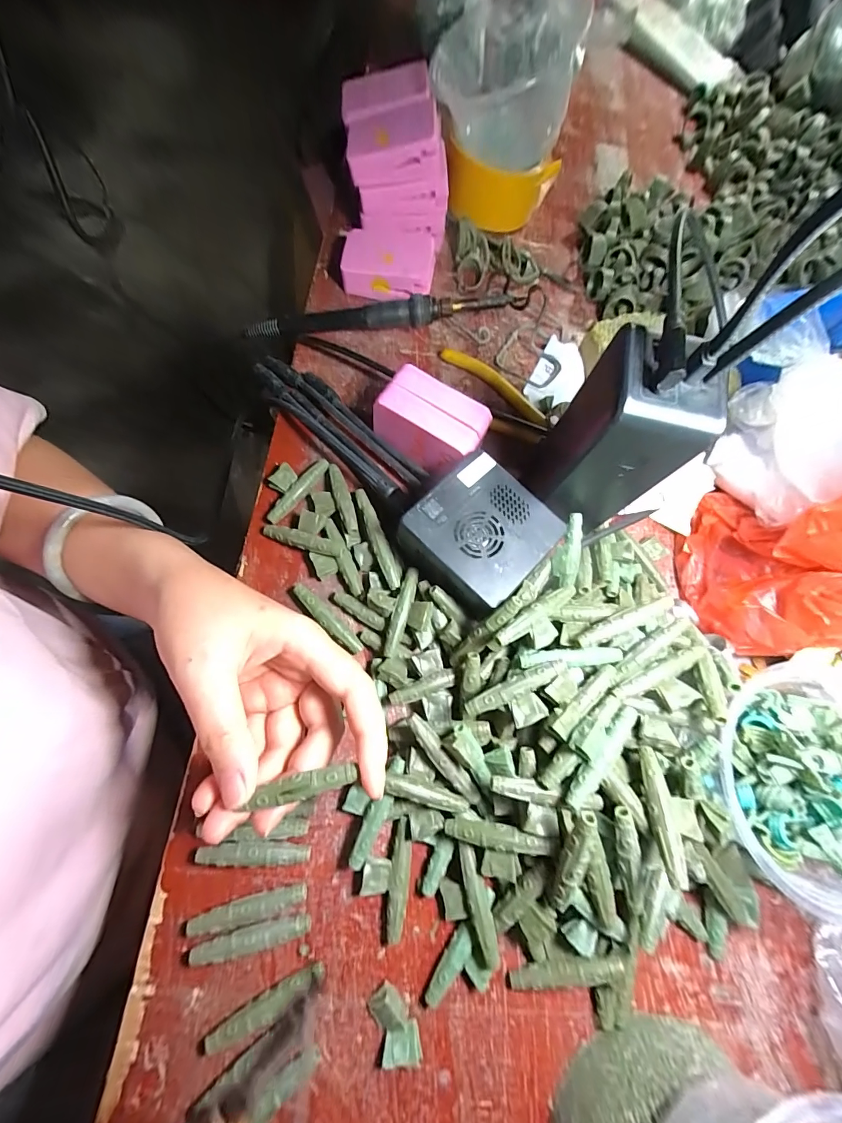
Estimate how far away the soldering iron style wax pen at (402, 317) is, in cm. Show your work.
Edge pixels: (250, 327), (526, 303)
True span across the view ~ 21.7 cm
Span in the image = sqrt((526 - 250)**2 + (327 - 303)**2) = 277 px
Focal length ~ 400 px
Distance from the camera = focal length * true span / span in the image = 400 * 21.7 / 277 = 31.3 cm
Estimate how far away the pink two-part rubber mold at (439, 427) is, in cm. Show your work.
Edge pixels: (379, 393), (478, 448)
True span across the view ~ 7.7 cm
Span in the image = sqrt((478 - 379)**2 + (448 - 393)**2) = 113 px
Distance from the camera = focal length * true span / span in the image = 400 * 7.7 / 113 = 27.3 cm
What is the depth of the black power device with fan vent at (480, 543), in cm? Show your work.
Edge pixels: (521, 484), (431, 582)
True span across the view ~ 8.1 cm
Span in the image = sqrt((521 - 431)**2 + (582 - 484)**2) = 133 px
Distance from the camera = focal length * true span / span in the image = 400 * 8.1 / 133 = 24.4 cm
